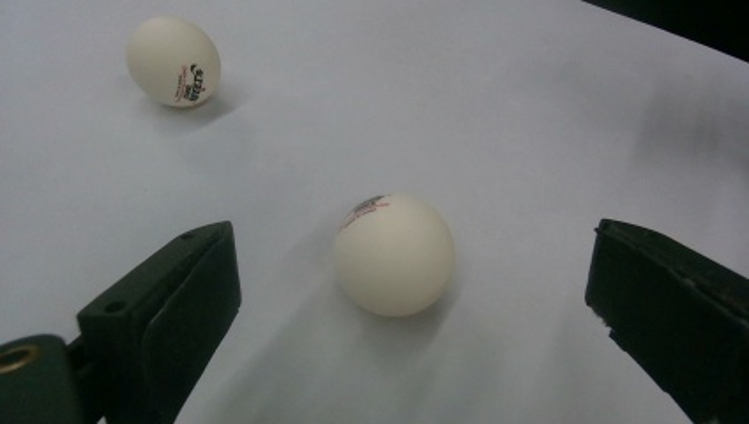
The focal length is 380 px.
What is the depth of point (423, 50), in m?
0.27
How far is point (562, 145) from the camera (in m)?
0.22
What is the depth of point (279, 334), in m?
0.13
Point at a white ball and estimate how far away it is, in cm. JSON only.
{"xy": [394, 251], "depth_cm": 11.2}
